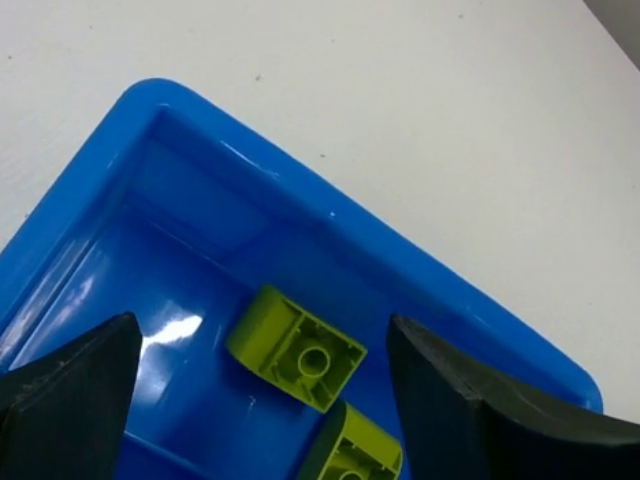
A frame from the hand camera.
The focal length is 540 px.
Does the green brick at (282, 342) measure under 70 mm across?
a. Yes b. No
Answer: a.
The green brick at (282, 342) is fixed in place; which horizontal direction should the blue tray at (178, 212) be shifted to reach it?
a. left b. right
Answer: b.
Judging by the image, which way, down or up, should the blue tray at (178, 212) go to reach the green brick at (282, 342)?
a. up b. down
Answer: b.
